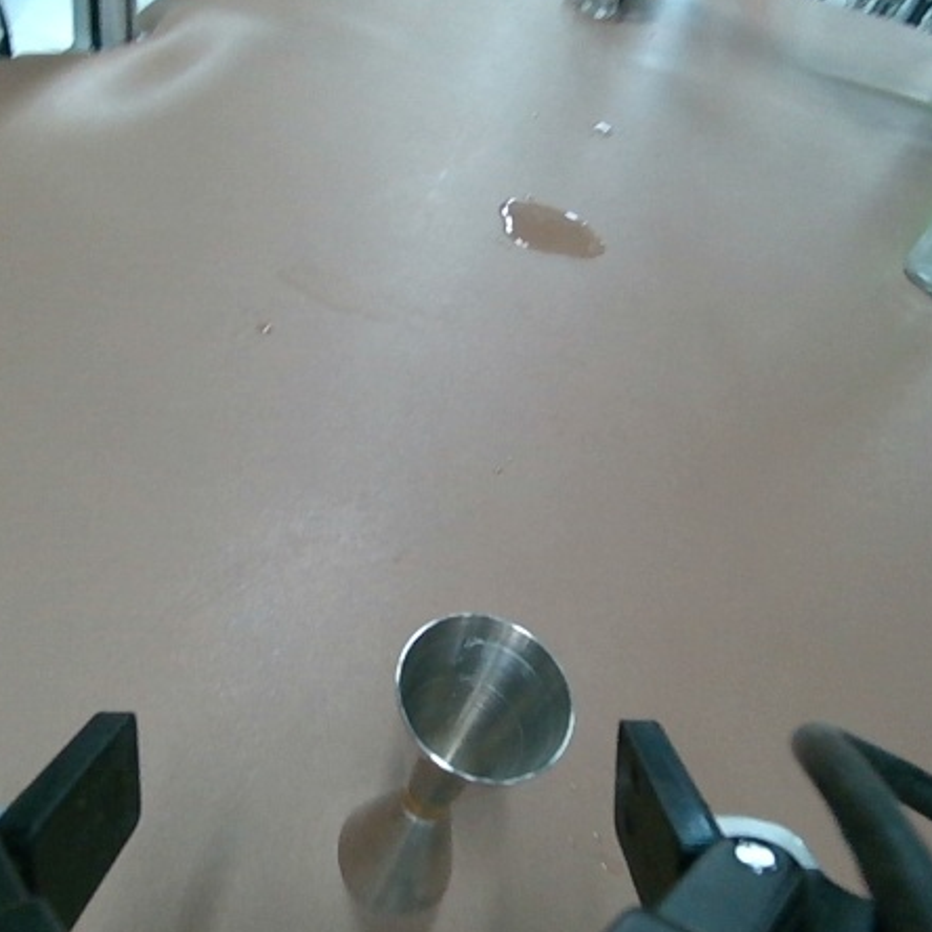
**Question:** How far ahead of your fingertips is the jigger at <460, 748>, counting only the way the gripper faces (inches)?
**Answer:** Roughly 2.3 inches

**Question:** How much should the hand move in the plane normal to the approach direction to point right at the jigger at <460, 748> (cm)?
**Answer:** 1.9 centimeters to the right, then 2.5 centimeters down

